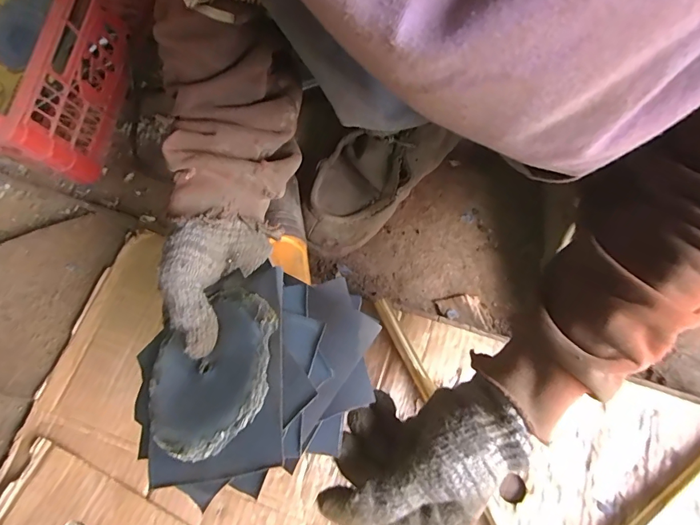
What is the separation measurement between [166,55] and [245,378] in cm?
26.0

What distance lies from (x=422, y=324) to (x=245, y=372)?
22.9cm

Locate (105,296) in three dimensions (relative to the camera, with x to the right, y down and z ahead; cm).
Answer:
(-27.6, 3.8, 46.8)

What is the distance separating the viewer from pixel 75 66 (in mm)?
484

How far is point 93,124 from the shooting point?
55.5 cm

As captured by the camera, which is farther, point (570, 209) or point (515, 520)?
point (570, 209)

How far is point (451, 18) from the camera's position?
0.102m

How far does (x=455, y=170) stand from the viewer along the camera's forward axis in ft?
1.910

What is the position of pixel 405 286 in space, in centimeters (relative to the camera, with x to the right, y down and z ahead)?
(6.8, 2.9, 51.4)

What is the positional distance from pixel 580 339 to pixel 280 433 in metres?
0.210

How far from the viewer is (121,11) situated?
0.530 meters

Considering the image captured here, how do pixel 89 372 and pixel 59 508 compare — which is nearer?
pixel 59 508

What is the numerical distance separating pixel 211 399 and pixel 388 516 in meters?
0.142

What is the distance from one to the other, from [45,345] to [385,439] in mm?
388

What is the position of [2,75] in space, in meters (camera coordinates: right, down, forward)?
(-0.482, -0.260, 0.577)

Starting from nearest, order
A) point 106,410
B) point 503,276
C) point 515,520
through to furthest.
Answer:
point 515,520 < point 106,410 < point 503,276

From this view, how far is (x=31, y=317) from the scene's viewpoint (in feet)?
1.533

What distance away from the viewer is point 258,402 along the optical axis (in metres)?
0.272

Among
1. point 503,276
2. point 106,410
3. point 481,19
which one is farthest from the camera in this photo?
point 503,276

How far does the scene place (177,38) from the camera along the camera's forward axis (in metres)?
0.321

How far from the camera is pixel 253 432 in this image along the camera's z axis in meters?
0.268

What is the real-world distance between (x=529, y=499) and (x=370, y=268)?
292 millimetres

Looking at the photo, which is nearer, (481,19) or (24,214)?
(481,19)
